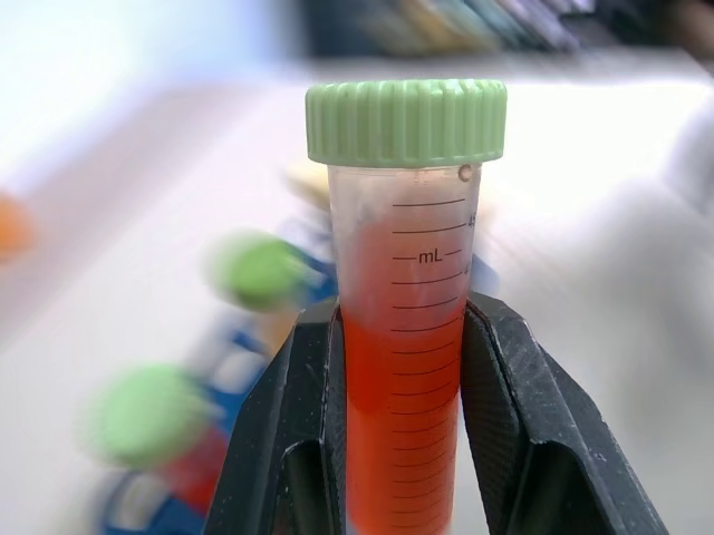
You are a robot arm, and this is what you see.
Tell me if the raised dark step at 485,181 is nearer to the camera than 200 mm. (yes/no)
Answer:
not in this picture
please estimate depth for point 571,281
Answer:
approximately 295 mm
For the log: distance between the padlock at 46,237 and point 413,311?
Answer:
no padlock visible
Which is closer to where the photo was taken from, point 363,446 or point 366,222?
Answer:
point 366,222
